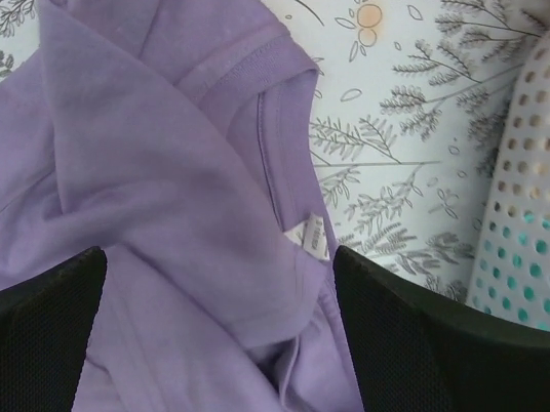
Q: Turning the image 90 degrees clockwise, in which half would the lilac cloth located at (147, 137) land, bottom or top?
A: top
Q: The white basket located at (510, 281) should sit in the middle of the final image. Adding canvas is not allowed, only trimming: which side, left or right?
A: left
